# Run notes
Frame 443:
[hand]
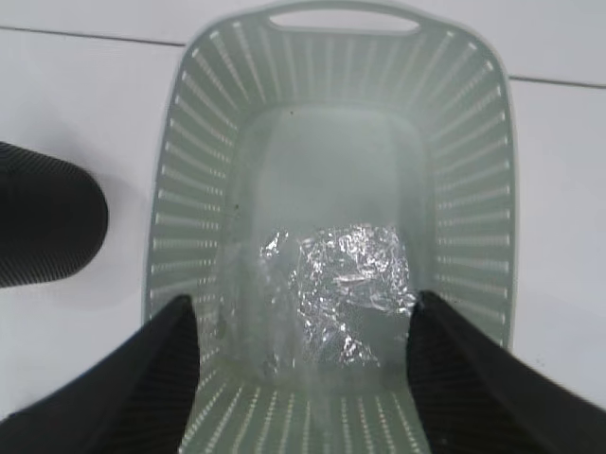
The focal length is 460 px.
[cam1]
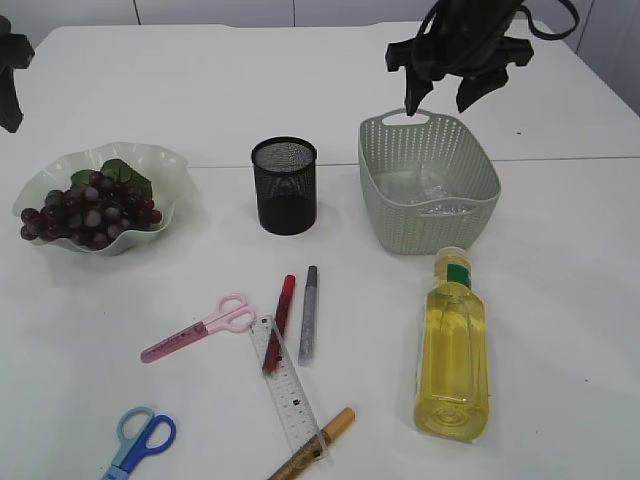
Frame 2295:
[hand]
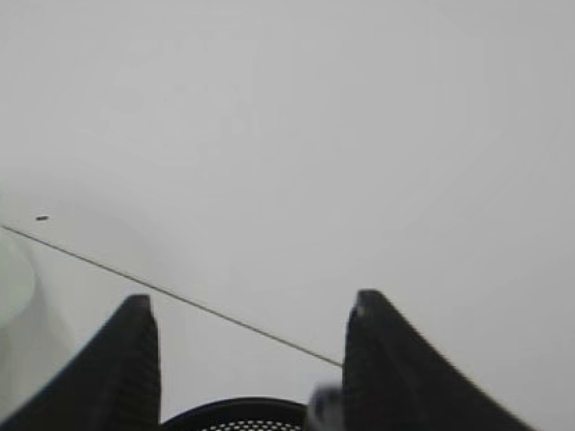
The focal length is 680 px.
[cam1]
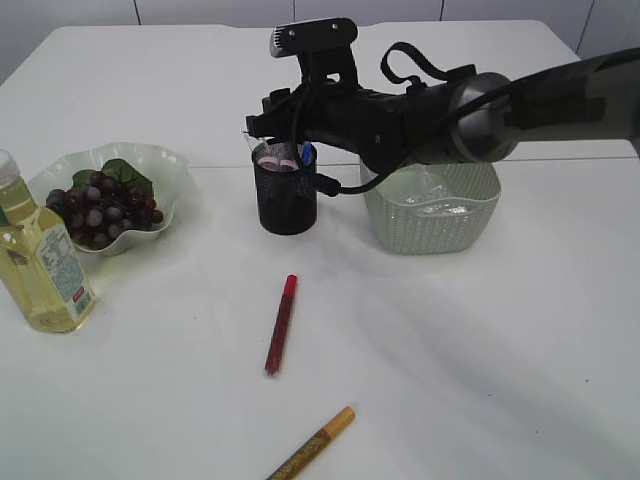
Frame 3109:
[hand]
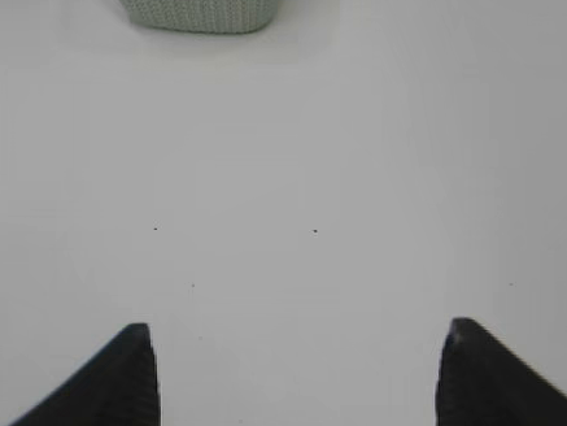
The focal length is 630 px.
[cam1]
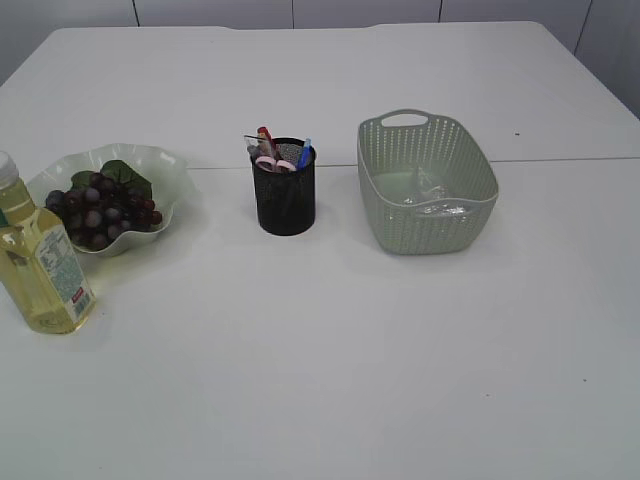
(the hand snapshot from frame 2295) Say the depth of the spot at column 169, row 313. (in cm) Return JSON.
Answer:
{"estimate_cm": 34.2}
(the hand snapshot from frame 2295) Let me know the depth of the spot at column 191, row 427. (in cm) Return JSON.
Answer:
{"estimate_cm": 17.9}
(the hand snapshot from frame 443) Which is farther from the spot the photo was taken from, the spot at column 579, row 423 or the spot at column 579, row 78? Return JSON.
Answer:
{"estimate": "spot at column 579, row 78"}
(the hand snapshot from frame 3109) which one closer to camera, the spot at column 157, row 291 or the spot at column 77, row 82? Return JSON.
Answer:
{"estimate": "spot at column 157, row 291"}
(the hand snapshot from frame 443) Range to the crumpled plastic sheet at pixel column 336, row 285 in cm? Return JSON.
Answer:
{"estimate_cm": 28.2}
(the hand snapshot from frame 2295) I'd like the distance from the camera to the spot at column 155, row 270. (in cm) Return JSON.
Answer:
{"estimate_cm": 36.3}
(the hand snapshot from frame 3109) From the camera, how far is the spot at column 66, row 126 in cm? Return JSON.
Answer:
{"estimate_cm": 45.7}
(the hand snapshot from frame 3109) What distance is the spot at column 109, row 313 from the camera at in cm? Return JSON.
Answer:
{"estimate_cm": 36.9}
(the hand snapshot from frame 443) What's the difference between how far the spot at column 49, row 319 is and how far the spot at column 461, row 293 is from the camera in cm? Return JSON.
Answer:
{"estimate_cm": 4.6}
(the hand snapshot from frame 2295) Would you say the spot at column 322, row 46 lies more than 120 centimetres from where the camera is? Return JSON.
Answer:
{"estimate": false}
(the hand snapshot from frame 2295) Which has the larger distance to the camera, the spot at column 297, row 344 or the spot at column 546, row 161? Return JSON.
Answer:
{"estimate": "spot at column 546, row 161"}
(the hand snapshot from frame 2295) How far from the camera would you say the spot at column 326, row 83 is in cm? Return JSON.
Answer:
{"estimate_cm": 49.7}
